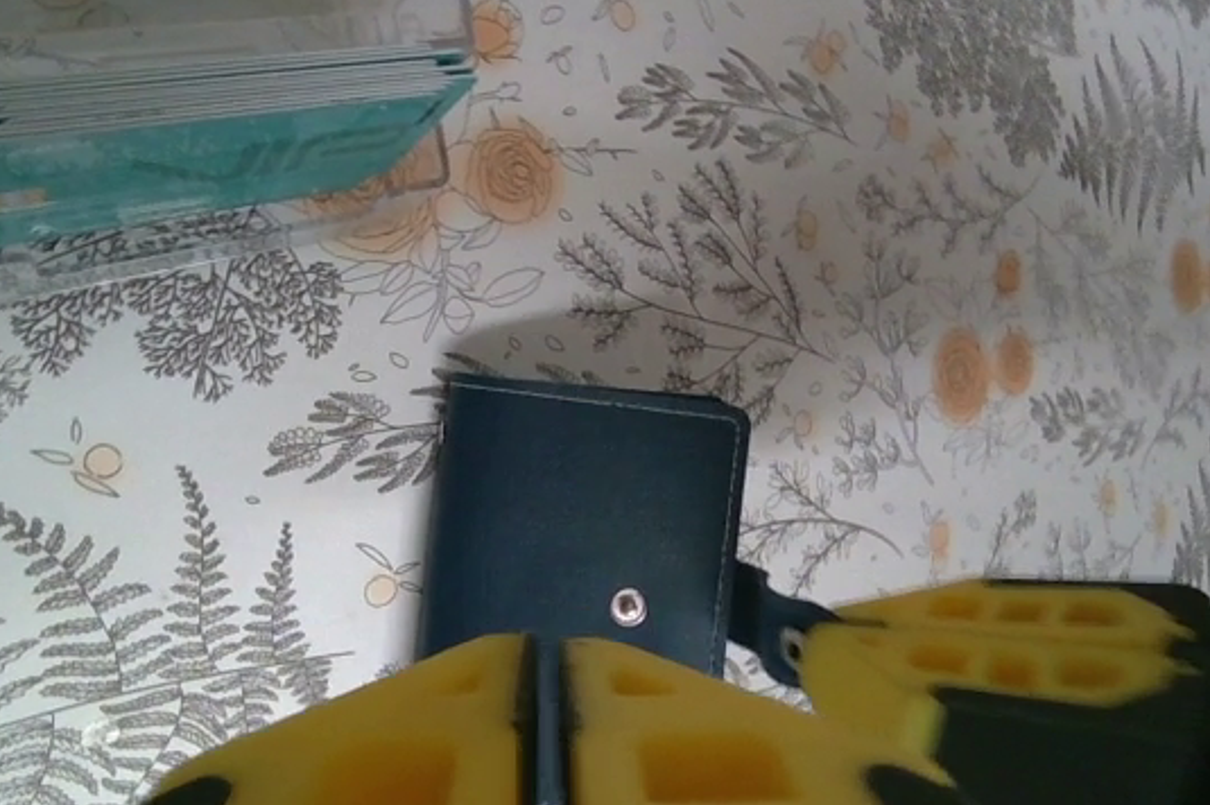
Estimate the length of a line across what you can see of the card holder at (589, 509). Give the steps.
Physical size ≈ 7.4 cm
Edges: (422, 584), (726, 617)
Size in pixels = √((726 − 422)² + (617 − 584)²) = 306 px
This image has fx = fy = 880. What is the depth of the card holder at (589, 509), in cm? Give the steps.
Distance = focal length × physical size ÷ size in pixels = 880 × 7.4 ÷ 306 = 21.3 cm
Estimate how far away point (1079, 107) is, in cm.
41.0
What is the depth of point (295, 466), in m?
0.21
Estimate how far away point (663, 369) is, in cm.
27.1
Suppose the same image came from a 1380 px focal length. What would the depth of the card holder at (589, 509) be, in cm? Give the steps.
Distance = focal length × physical size ÷ size in pixels = 1380 × 7.4 ÷ 306 = 33.4 cm
